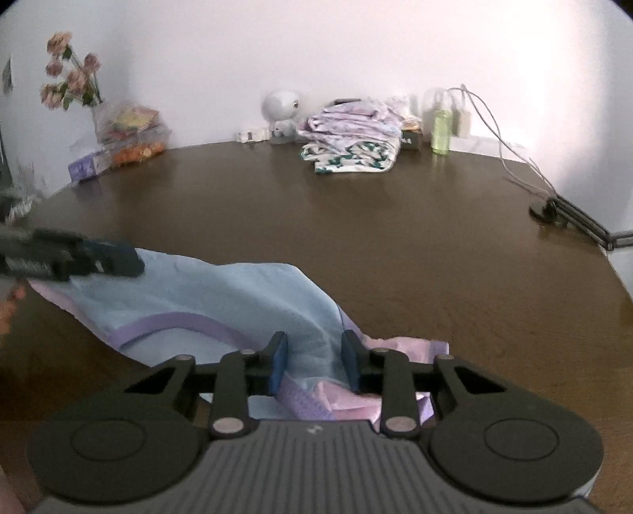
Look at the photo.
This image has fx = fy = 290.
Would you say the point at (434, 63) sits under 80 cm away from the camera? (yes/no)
yes

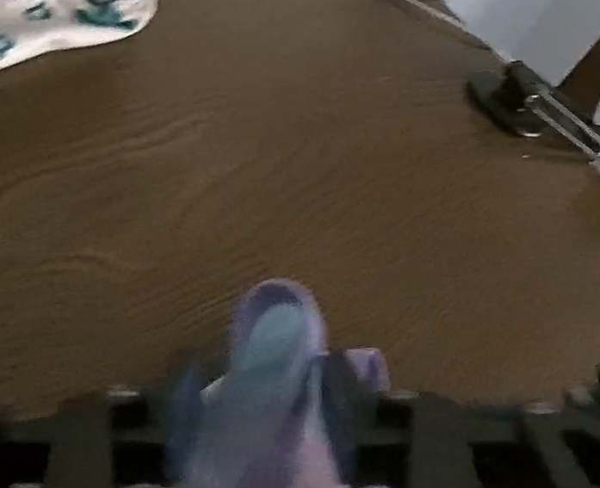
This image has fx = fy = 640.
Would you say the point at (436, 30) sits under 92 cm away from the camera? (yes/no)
yes

